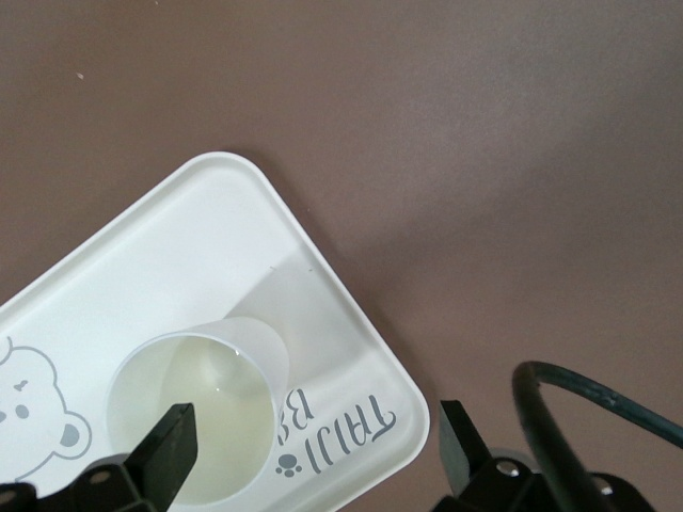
If I'm looking through this camera, how far away is the spot at pixel x=31, y=421? A rough figure will do. about 266 millimetres
What is the distance between the camera and the spot at pixel x=488, y=249? A rough figure will do. about 246 millimetres
Distance from the spot at pixel x=488, y=249 to the spot at pixel x=195, y=398? A rough figure will do. about 200 millimetres
How far is the spot at pixel x=31, y=421 away from the spot at pixel x=165, y=122? A rough figure will do. about 213 millimetres
